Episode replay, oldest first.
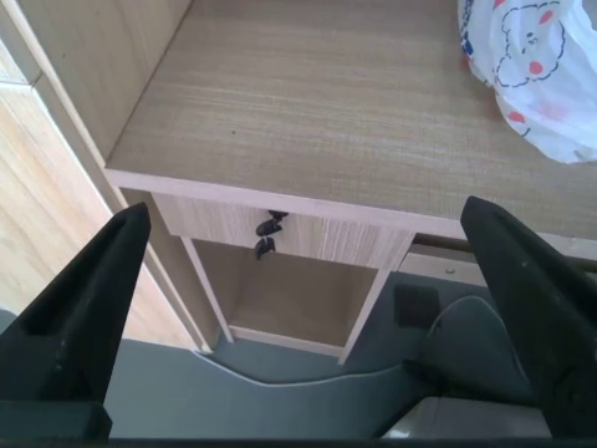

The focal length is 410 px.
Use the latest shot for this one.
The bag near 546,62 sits 13.4 inches from the camera.
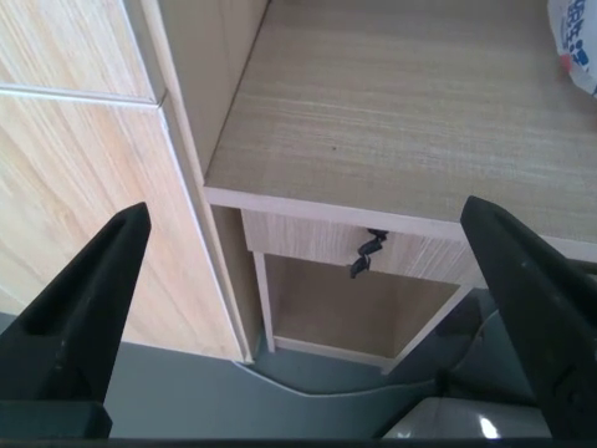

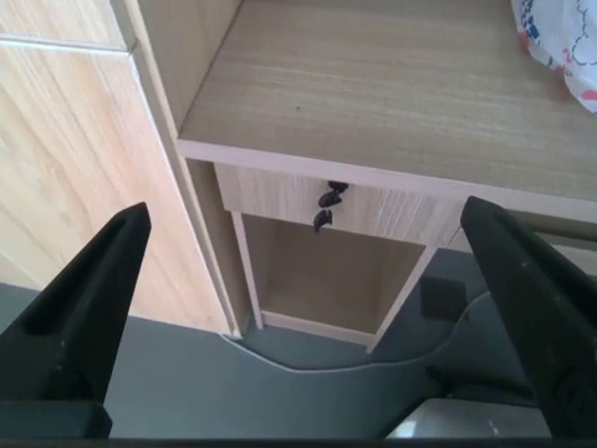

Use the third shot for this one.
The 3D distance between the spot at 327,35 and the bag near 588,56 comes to 10.6 inches.
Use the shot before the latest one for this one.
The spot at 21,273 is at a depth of 23.1 inches.
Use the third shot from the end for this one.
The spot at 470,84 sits 18.3 inches from the camera.
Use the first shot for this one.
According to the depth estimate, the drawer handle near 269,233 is 16.7 inches from the camera.
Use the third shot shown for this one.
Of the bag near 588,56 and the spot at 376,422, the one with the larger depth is the spot at 376,422.
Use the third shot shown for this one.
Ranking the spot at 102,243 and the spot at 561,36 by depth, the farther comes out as the spot at 561,36.
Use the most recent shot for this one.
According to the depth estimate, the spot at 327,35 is 20.1 inches from the camera.
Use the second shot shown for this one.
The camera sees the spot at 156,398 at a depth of 35.0 inches.
